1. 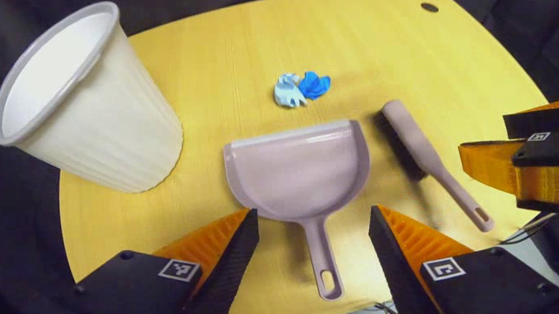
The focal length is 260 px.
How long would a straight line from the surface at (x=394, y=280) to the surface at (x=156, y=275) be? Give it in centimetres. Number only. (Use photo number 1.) 9
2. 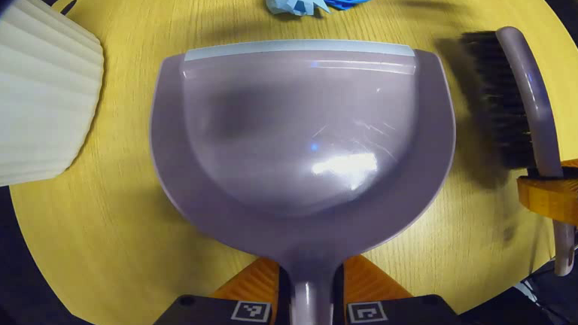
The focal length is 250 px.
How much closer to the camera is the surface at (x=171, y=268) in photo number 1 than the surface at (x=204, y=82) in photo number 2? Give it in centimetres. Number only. 9
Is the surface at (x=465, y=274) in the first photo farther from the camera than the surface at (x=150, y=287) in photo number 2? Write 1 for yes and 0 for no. 0
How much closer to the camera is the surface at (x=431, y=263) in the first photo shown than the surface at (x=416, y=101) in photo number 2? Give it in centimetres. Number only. 9
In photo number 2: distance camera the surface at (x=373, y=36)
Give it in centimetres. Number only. 19
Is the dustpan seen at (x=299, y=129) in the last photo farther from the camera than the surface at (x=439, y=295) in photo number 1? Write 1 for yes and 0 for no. 1
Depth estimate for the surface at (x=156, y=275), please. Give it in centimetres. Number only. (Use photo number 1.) 7
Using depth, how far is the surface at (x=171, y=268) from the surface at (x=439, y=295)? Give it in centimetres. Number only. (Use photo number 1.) 9
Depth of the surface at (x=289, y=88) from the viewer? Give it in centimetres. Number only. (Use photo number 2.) 17
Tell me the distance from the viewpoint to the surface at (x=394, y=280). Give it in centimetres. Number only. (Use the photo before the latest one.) 8
